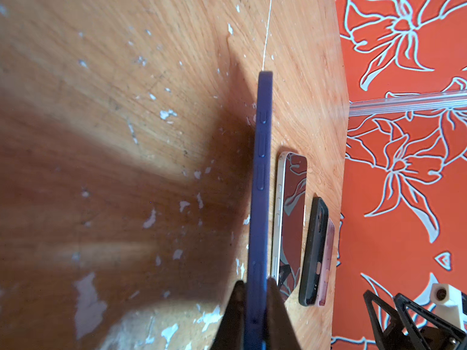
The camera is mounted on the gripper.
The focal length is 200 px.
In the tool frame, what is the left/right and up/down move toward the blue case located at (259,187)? right 0.004 meters / up 0.043 meters
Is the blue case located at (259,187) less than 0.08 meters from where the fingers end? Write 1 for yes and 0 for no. 1
